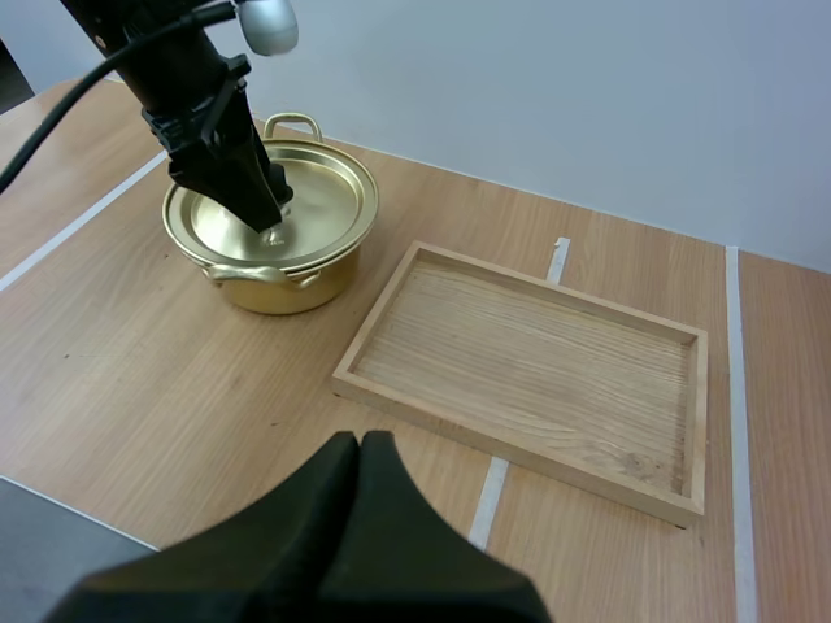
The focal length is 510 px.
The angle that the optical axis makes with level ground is 51 degrees.
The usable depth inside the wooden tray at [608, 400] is 0.6 inches.
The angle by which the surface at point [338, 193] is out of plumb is 80 degrees.
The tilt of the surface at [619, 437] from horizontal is 0 degrees.
